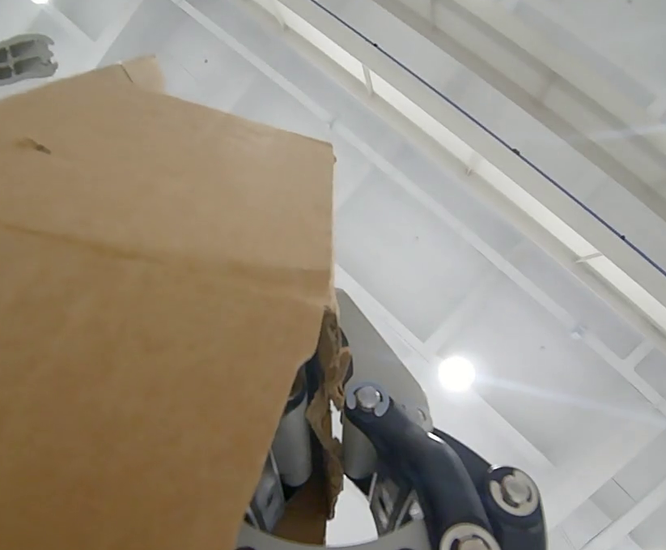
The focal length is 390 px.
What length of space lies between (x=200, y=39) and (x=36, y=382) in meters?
6.75

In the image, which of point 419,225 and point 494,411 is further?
point 419,225

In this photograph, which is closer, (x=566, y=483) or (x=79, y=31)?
(x=566, y=483)

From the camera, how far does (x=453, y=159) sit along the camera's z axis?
434.3 centimetres

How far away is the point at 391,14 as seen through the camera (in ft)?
14.81

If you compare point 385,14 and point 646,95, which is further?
point 385,14

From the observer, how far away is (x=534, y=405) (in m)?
3.91

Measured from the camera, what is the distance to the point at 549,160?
4.03 meters

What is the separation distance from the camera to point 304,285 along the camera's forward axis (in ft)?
0.22

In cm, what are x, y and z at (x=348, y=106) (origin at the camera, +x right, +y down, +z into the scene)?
(19.4, -211.8, 497.0)

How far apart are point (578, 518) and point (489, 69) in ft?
14.65

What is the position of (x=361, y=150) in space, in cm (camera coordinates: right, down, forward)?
(35.5, -155.7, 493.7)

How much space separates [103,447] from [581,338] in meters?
4.73

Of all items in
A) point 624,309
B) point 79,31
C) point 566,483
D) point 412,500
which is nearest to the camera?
point 412,500

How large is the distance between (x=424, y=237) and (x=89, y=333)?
4.73 m

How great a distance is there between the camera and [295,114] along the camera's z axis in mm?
5375

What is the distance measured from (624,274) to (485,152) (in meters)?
1.73

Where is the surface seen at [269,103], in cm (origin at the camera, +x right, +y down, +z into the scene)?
(-87.8, -238.7, 546.0)

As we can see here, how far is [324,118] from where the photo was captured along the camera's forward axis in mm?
5177

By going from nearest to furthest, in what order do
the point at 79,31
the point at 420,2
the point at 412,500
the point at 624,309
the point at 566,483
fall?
the point at 412,500 → the point at 566,483 → the point at 624,309 → the point at 420,2 → the point at 79,31

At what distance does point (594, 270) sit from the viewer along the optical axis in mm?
3896

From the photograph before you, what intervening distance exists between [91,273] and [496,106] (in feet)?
15.86

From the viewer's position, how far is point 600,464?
343.9cm
